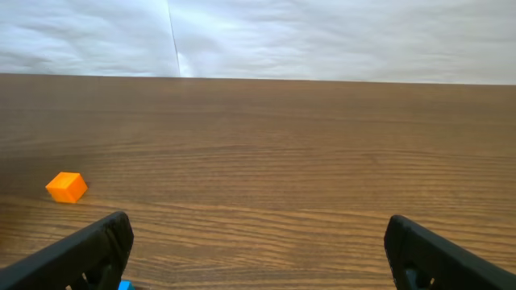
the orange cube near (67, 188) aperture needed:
1.6 inches
